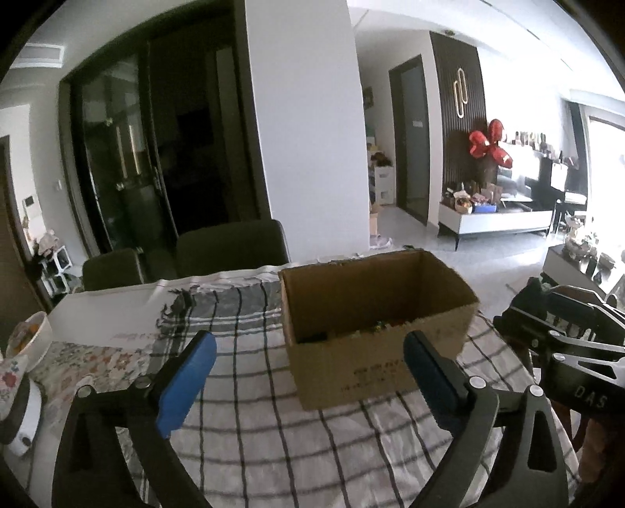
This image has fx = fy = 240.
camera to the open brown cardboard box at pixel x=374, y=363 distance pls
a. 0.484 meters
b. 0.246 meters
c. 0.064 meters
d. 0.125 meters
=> b. 0.246 meters
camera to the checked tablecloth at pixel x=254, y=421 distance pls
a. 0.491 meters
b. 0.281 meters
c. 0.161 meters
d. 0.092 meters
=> b. 0.281 meters
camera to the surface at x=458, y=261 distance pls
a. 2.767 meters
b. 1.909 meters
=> b. 1.909 meters
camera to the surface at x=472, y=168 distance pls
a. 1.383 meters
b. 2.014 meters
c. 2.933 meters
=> b. 2.014 meters
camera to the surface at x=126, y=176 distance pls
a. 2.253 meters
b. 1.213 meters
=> b. 1.213 meters
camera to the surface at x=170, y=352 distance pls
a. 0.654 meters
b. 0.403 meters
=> b. 0.403 meters
